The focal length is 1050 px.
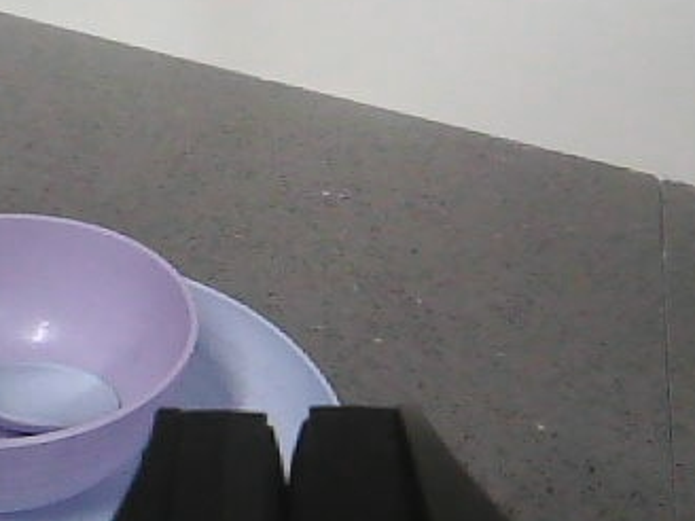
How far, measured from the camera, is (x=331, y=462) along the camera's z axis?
10.5 cm

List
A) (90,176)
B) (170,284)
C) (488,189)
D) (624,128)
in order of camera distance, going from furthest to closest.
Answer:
(624,128) → (488,189) → (90,176) → (170,284)

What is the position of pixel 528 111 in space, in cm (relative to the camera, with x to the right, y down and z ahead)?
(11.9, -9.9, 69.8)

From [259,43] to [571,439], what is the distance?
0.385 metres

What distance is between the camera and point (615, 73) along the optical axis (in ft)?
2.205

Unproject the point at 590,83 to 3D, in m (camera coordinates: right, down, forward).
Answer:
(0.155, -0.114, 0.680)

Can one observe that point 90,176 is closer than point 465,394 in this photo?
No

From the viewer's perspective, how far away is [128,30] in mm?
742

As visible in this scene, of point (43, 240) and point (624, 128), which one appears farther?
point (624, 128)

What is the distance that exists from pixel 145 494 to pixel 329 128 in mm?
592

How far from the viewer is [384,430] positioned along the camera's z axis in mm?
110

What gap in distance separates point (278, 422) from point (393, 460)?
30.9 centimetres

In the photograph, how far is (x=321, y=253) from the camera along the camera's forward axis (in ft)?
1.777

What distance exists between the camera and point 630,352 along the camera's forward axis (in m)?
0.515

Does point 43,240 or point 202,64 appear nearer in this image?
point 43,240

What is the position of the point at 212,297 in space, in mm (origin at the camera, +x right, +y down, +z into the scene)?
(-56, 16, 438)

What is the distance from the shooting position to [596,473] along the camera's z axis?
17.14 inches

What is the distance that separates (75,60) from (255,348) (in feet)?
1.174

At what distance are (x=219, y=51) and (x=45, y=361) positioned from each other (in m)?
0.375

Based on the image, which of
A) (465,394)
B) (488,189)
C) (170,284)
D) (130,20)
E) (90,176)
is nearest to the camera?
(170,284)

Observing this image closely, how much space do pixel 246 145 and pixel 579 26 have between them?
8.73 inches

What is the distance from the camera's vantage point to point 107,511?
1.189 feet

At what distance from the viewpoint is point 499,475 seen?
1.385 feet
